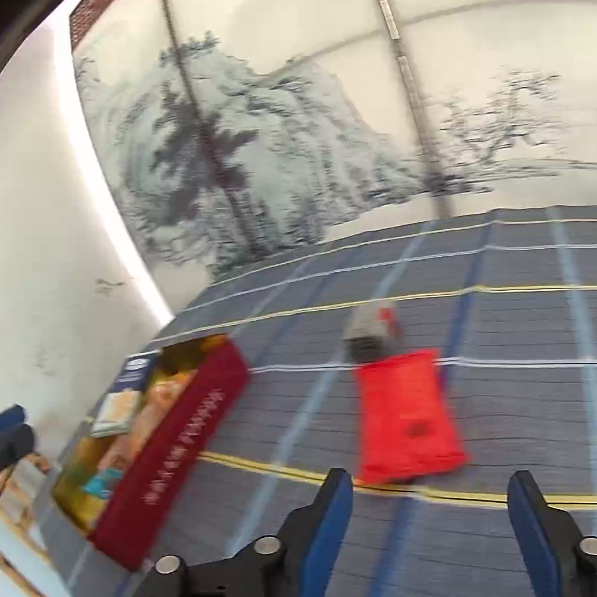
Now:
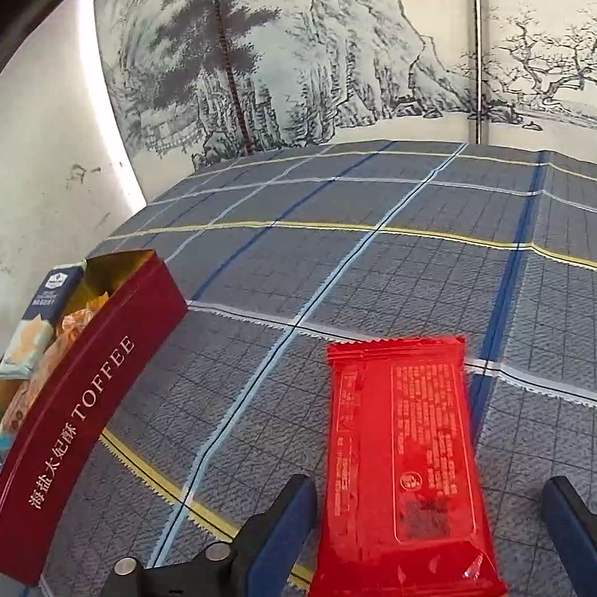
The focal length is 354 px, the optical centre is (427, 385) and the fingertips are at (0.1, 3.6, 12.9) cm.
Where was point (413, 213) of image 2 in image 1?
[398, 285]
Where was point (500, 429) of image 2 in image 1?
[462, 388]
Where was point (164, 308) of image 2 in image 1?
[236, 371]
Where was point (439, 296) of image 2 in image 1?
[419, 332]
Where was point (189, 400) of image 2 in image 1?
[270, 419]
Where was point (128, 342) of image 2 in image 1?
[215, 392]
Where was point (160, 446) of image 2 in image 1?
[252, 446]
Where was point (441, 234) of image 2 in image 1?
[417, 295]
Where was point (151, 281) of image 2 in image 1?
[228, 353]
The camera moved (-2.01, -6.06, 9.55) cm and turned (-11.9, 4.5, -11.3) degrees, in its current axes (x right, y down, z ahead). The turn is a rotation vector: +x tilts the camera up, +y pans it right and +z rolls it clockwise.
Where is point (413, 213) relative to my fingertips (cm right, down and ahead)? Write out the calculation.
Same point in image 1: (398, 285)
Lens distortion: too large to triangulate
Depth ≈ 25.8 cm
Right of the camera ≈ -1.1 cm
Down from the camera ≈ -13.7 cm
Offset = (right, down, depth) - fingertips = (-1.1, -13.7, 25.8) - (0.1, 3.6, 12.9) = (-1.2, -17.3, 12.9) cm
Between the fingers? no
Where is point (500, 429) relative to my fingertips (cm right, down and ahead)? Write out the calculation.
Same point in image 1: (462, 388)
Lens distortion: small
Corrected for the turn = (462, 388) rotated by (11.9, -4.5, 11.3) degrees = (441, 318)
Shift in y = 318 - 429 = -111 px
Pixels from centre = 318 - 385 = -67 px
Depth = (focal length * move down - pixels from centre * move ahead) / shift = (354 * (-6.06) - (-67) * 9.55) / (-111) = (-2145.24 - (-639.85)) / (-111) = -1505.39 / (-111) = 13.6 cm
Right of the camera = (x - centre x) * depth / focal length = (500 - 427) * 13.6 / 354 = 2.8 cm
Down from the camera = (y - centre y) * depth / focal length = (429 - 385) * 13.6 / 354 = 1.7 cm
Offset = (right, down, depth) - fingertips = (2.8, 1.7, 13.6) - (0.1, 3.6, 12.9) = (2.7, -1.9, 0.7) cm
Between the fingers? maybe
